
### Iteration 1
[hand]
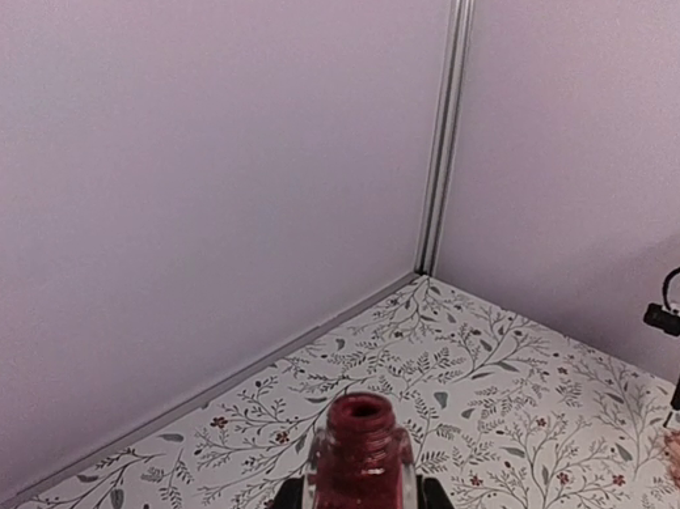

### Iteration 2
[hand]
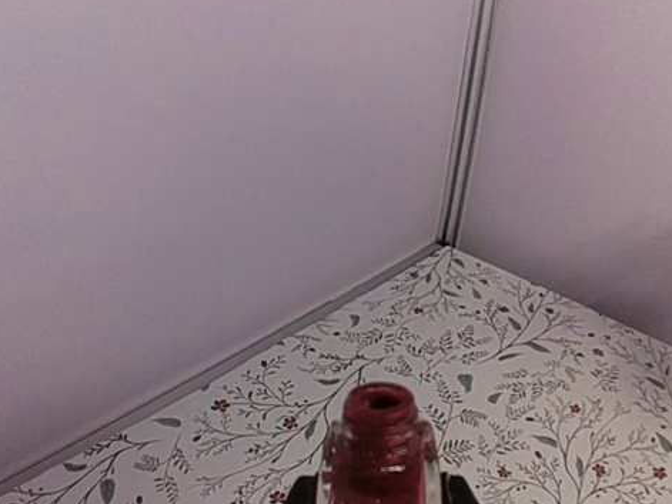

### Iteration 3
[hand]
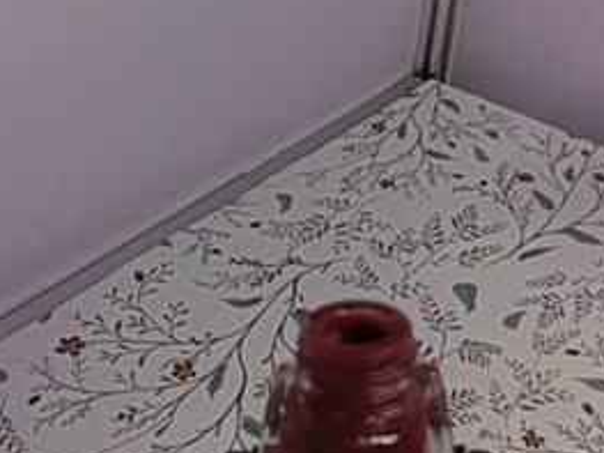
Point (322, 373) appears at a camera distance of 82 millimeters.
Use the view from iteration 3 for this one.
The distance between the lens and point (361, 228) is 605 millimeters.
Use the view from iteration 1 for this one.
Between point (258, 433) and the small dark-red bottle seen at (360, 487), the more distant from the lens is point (258, 433).
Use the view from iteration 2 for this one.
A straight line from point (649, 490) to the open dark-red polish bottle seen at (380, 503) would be 475 millimeters long.
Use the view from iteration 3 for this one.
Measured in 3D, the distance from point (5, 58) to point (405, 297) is 308 millimeters.
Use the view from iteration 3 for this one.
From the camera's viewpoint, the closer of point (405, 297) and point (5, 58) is point (5, 58).
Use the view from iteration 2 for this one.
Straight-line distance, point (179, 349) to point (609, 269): 629 millimeters.
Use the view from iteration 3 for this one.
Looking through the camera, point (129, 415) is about 451 millimeters away.
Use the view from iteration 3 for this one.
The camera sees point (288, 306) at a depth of 533 millimeters.
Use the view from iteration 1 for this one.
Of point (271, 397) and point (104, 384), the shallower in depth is point (104, 384).
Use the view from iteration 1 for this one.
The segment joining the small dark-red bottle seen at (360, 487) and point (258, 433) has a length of 427 millimeters.
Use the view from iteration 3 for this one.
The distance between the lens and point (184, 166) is 625 millimeters.
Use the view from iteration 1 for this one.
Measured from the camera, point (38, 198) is 312 millimeters away.
